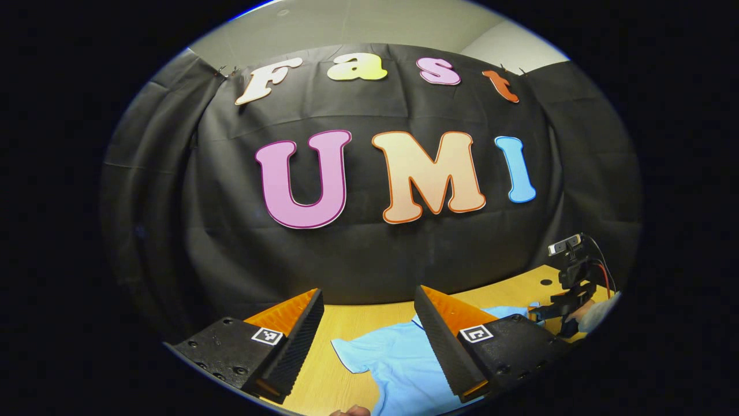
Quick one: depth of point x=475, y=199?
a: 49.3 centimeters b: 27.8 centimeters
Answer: a
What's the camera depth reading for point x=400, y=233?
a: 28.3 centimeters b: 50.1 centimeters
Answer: b
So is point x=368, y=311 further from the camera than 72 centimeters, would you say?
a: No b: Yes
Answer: a
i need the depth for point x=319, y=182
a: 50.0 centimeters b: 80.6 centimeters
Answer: a
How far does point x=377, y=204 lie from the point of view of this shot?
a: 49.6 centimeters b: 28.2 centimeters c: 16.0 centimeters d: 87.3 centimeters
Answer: a
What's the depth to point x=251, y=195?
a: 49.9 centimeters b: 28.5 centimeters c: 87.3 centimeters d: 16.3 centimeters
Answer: a
